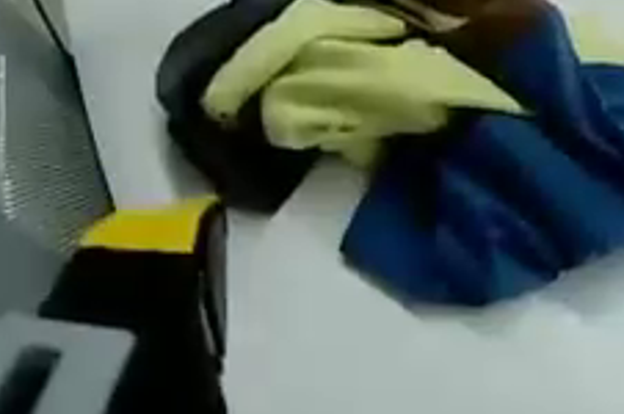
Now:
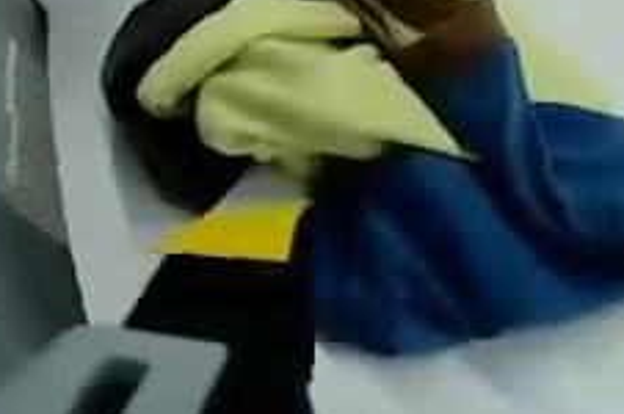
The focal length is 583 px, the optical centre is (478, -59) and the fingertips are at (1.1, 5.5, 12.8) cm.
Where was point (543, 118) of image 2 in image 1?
[589, 73]
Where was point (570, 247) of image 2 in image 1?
out of view
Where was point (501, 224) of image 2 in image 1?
[571, 166]
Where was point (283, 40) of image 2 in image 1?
[338, 39]
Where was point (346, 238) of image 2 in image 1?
[423, 203]
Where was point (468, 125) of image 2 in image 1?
[526, 85]
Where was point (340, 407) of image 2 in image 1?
[425, 357]
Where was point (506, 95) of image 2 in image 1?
[557, 53]
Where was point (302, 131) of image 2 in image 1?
[376, 110]
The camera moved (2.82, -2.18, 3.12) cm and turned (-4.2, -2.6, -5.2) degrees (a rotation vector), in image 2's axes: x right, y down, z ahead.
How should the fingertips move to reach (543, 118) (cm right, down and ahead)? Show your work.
Same point in image 1: (589, 73)
Lens distortion: small
Without the rotation = (589, 73) rotated by (4.2, 2.6, 5.2) degrees = (604, 40)
Shift in y = 40 - 118 = -78 px
Pixels from centre = 40 - (-59) = 99 px
Depth = (focal length × move down - pixels from centre × move ahead) / shift = (583 × (-2.18) - 99 × 3.12) / (-78) = (-1270.94 - 308.88) / (-78) = -1579.82 / (-78) = 20.3 cm
Right of the camera ≈ 2.3 cm
Down from the camera ≈ 6.4 cm
From the fingertips = (right, down, depth) - fingertips = (2.3, 6.4, 20.3) - (1.1, 5.5, 12.8) = (1.2, 0.9, 7.5) cm
Would the fingertips close on that exact spot? no
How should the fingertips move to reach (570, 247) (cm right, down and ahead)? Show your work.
Same point in image 1: out of view, so can't triangulate
Estimated depth ≈ 16.1 cm
Right of the camera ≈ 2.8 cm
Down from the camera ≈ 9.4 cm
From the fingertips = (right, down, depth) - fingertips = (2.8, 9.4, 16.1) - (1.1, 5.5, 12.8) = (1.7, 3.9, 3.3) cm
Would the fingertips close on that exact spot? no
